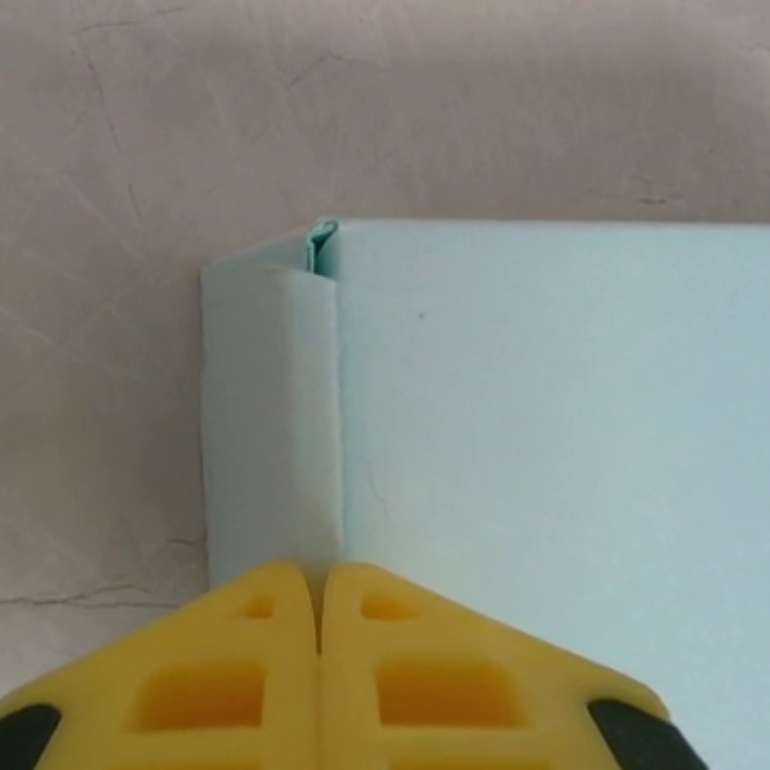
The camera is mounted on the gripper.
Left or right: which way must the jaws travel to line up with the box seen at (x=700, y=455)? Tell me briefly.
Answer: Right, no doubt.
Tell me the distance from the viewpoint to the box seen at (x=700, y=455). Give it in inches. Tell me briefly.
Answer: The depth is 5.2 inches.
